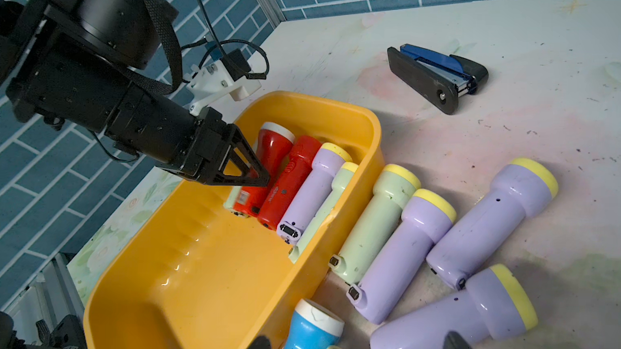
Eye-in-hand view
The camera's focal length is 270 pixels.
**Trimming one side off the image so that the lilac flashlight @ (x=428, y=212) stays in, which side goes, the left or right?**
Left

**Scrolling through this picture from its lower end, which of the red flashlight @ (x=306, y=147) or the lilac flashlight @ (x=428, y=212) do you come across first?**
The lilac flashlight

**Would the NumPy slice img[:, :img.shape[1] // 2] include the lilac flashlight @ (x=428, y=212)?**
No

